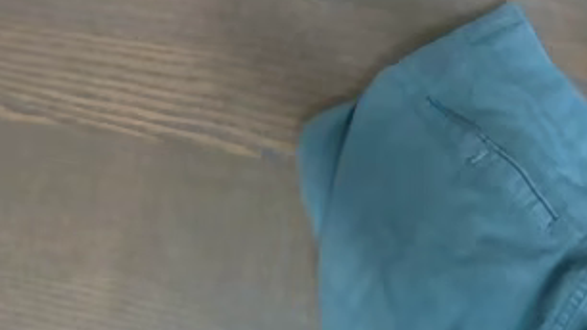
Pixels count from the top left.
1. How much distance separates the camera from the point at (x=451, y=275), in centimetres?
43.1cm
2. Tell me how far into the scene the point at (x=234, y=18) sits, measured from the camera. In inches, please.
20.5in
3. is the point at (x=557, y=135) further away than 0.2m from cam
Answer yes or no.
Yes
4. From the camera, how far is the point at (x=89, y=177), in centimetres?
48.5cm
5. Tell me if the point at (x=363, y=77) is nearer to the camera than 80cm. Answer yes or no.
Yes
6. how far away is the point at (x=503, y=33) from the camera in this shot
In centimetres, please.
49.8cm
